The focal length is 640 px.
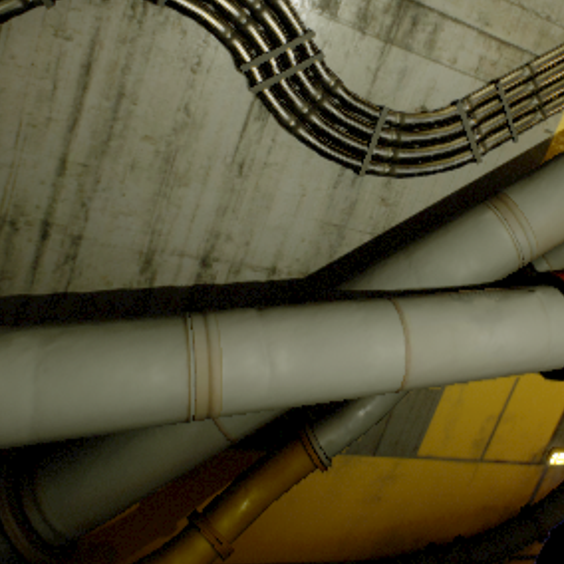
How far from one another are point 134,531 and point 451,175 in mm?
3256

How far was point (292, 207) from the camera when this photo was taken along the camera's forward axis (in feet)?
13.1

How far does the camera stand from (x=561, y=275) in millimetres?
3528

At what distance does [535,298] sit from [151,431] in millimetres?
2203

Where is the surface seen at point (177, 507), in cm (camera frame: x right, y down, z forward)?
(-66, 152, 482)

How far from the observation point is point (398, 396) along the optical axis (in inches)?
159

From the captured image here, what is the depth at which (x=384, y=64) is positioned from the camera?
12.1 ft

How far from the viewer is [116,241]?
3860mm

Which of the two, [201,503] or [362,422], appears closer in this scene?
[362,422]

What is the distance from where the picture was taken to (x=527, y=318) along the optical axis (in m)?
3.33

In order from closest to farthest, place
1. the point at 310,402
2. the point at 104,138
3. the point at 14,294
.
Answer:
the point at 310,402 → the point at 104,138 → the point at 14,294

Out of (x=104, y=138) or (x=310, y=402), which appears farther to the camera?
(x=104, y=138)

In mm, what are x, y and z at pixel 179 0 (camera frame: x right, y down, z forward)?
(-507, -1452, 3260)

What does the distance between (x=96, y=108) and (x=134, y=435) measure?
175 centimetres

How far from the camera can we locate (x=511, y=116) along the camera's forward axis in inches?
154

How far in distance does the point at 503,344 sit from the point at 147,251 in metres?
2.11

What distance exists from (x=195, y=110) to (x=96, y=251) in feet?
3.23

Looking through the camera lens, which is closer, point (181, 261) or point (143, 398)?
point (143, 398)

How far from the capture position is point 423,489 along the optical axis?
17.6 ft

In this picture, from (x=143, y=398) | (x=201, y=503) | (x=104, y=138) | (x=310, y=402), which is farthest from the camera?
(x=201, y=503)

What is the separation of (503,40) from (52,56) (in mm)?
2620

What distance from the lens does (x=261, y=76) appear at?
351 cm

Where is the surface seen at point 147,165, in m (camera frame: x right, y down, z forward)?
(-0.72, -0.67, 3.70)
